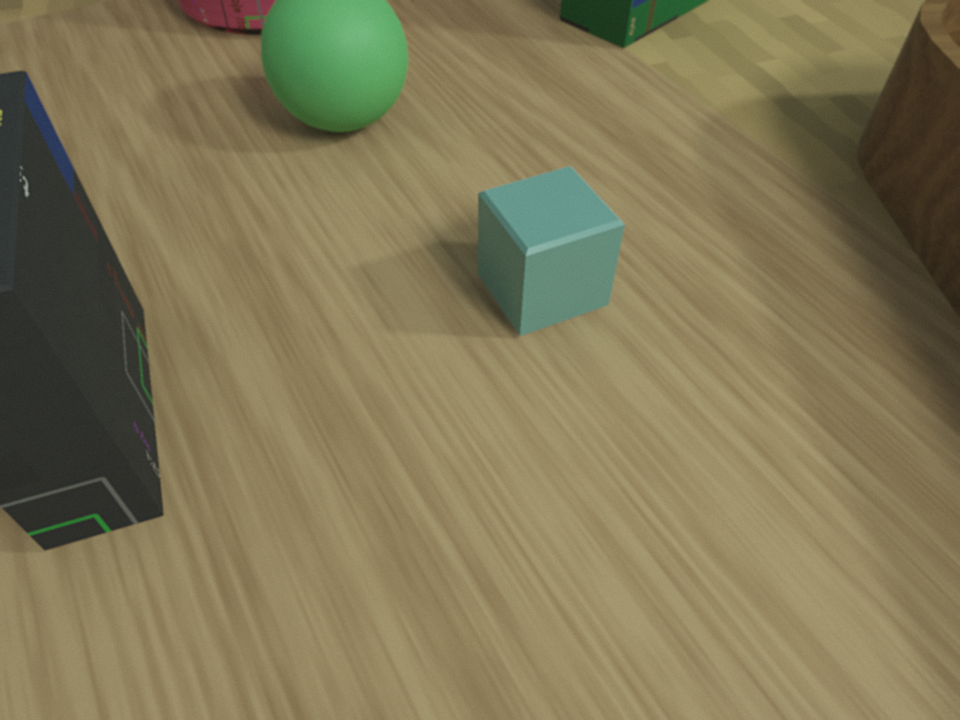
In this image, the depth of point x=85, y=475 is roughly 169 millimeters.
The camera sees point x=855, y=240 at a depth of 264 millimeters.
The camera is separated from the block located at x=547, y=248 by 207 millimeters.
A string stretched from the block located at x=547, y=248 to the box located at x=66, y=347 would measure 122 millimeters.
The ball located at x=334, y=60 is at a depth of 264 millimeters.
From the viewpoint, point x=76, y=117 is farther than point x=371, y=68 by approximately 41 millimeters.
